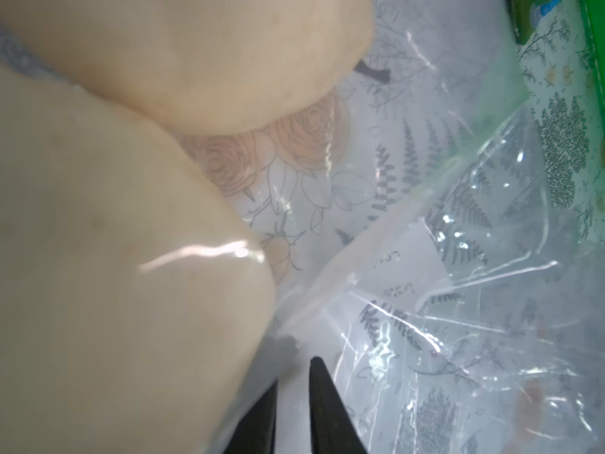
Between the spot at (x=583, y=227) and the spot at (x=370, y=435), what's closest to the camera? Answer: the spot at (x=370, y=435)
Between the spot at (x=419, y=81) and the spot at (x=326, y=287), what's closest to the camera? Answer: the spot at (x=326, y=287)
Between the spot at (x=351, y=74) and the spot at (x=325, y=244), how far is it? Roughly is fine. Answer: 7 centimetres
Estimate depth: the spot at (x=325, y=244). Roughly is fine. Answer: 11 centimetres
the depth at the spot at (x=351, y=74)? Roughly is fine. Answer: 12 centimetres
